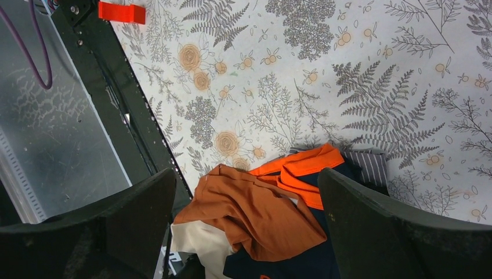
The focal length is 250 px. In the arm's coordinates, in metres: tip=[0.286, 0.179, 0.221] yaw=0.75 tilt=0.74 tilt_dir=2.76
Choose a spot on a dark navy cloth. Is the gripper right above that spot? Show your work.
Dark navy cloth: at (313, 264)
Where the gripper would land: (306, 124)
Offset right in the picture ≈ 0.026 m
Offset up in the picture ≈ -0.176 m
Picture right, in the arm's axes = (cos(yaw), sin(yaw)) = (cos(0.75), sin(0.75)) = (0.732, 0.682)
Picture up, in the arm's axes = (-sin(yaw), cos(yaw)) = (-0.682, 0.732)
Move = offset right × picture right + offset up × picture up = 0.026 × (0.732, 0.682) + (-0.176) × (-0.682, 0.732) = (0.139, -0.111) m
Target = tip + move = (0.286, 0.179) + (0.139, -0.111) = (0.425, 0.068) m
Distance to move = √(0.139² + (-0.111)²) = 0.178 m
Lined up (within 0.02 m)? 0.178 ≥ 0.02, so no
